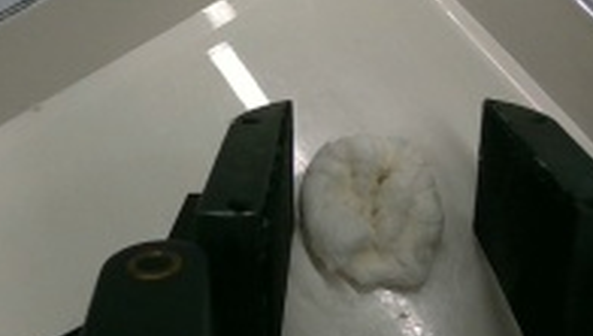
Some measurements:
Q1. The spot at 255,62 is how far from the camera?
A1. 124 mm

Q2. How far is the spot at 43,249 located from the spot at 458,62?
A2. 80 mm

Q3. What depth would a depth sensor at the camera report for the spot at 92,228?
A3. 114 mm

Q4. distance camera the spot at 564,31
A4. 108 mm

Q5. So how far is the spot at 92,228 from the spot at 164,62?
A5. 34 mm

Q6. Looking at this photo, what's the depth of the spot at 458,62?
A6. 121 mm

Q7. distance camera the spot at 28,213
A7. 116 mm

